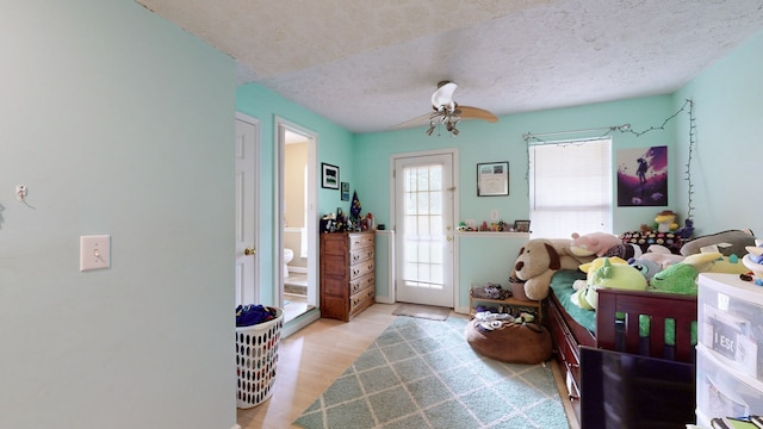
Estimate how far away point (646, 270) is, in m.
1.857
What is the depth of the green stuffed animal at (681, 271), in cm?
146.0
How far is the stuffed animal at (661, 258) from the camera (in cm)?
212.1
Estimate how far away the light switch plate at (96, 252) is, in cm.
101.4
